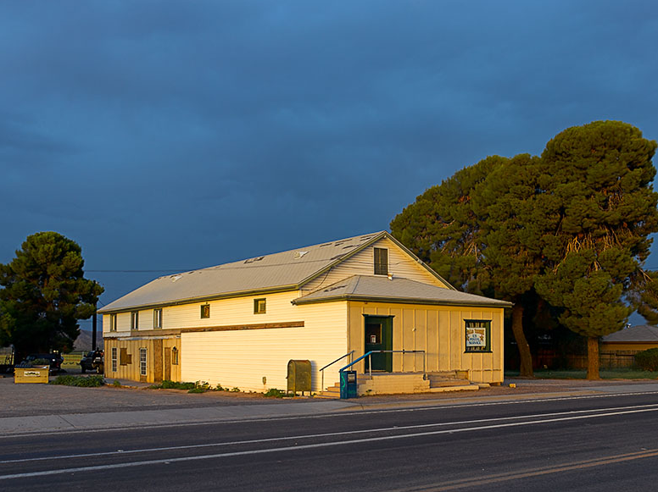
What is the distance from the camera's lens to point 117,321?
47.6m

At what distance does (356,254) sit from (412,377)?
288 inches

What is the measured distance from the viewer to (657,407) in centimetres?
1941

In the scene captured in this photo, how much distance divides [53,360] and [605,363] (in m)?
42.7

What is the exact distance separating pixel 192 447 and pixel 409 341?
16.1 metres

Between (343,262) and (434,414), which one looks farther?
(343,262)

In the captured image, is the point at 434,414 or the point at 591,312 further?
the point at 591,312

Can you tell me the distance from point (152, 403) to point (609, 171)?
1027 inches

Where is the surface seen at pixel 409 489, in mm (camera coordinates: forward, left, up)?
(8695, -1021, -3080)

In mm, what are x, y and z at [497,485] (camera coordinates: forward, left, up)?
(8922, -2178, -3105)

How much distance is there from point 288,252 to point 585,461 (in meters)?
28.2

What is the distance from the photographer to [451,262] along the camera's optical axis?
43781 millimetres

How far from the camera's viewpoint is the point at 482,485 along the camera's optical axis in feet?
29.2

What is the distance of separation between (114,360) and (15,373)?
10.1 meters

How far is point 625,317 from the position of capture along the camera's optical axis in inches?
1416

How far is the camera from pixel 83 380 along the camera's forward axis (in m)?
33.6

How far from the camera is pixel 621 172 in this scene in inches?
1415

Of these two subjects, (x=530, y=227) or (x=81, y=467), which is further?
(x=530, y=227)

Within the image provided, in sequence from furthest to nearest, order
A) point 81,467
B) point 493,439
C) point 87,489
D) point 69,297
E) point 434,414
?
point 69,297 → point 434,414 → point 493,439 → point 81,467 → point 87,489

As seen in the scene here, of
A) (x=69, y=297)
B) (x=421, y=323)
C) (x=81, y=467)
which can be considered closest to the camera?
(x=81, y=467)

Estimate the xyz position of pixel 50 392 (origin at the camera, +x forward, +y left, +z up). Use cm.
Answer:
(2780, 1123, -591)

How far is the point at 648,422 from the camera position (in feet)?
51.4

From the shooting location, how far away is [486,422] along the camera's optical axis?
625 inches
